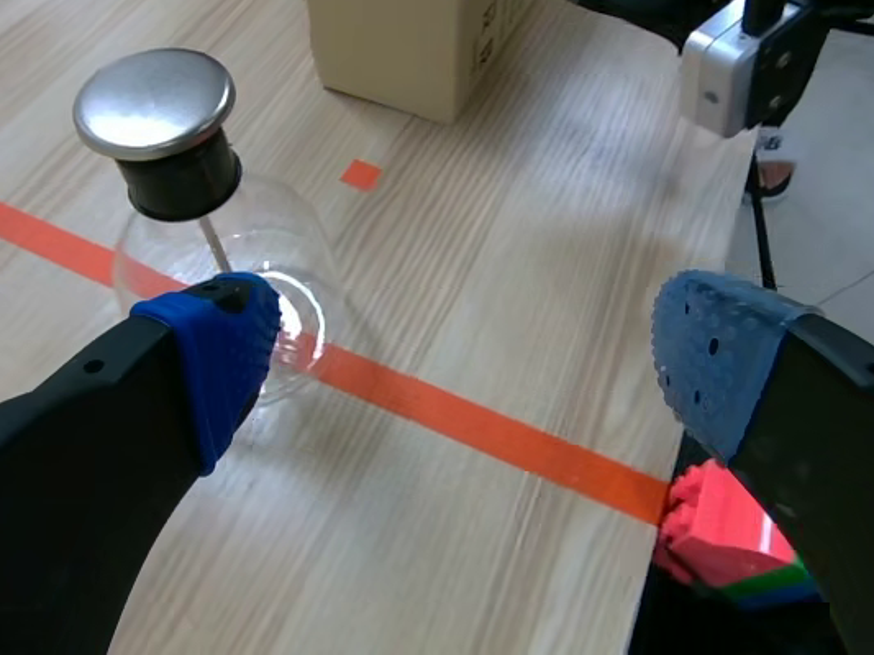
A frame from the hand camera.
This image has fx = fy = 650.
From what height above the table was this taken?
about 283 mm

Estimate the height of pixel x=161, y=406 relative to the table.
about 195 mm

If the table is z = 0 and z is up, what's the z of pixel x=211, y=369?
about 190 mm

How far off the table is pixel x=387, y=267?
about 0 mm

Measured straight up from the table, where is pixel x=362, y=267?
about 0 mm

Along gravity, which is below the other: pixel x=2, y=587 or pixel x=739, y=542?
pixel x=739, y=542

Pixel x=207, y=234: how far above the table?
about 102 mm

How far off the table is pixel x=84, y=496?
about 203 mm

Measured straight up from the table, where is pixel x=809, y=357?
about 203 mm

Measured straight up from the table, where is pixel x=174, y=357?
about 197 mm

